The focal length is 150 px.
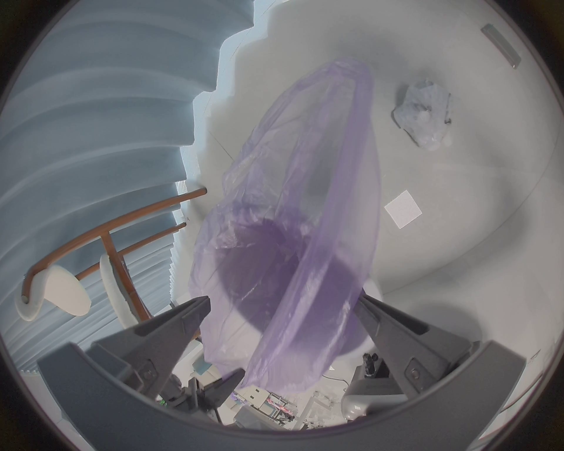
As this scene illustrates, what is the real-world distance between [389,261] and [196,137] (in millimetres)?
710

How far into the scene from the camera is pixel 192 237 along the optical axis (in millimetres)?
762

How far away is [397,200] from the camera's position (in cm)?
25.4

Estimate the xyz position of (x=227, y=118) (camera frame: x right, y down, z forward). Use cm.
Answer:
(-15.5, -31.1, 36.7)

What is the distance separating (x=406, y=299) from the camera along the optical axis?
305 millimetres

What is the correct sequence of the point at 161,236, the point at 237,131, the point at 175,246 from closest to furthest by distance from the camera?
the point at 237,131
the point at 161,236
the point at 175,246

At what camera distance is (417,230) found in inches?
9.75

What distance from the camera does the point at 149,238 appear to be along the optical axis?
58.5 cm

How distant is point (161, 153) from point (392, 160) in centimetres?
68.0

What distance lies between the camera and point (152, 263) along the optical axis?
902 mm

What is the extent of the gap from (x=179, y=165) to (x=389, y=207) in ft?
2.27

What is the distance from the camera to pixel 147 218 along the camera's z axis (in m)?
0.50

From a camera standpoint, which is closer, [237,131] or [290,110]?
[290,110]

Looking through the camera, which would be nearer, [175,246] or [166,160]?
[166,160]

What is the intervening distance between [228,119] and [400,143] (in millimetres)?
430

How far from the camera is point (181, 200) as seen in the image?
1.509ft

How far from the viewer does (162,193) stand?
0.56 m

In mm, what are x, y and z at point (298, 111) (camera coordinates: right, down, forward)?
(37, -243, 273)

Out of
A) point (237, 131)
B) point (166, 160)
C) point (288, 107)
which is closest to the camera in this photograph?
point (288, 107)

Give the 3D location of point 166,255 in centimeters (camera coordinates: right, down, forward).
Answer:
(-90.6, 22.7, 101.7)

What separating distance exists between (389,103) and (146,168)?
69.0 cm

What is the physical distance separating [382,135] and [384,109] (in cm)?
5.0
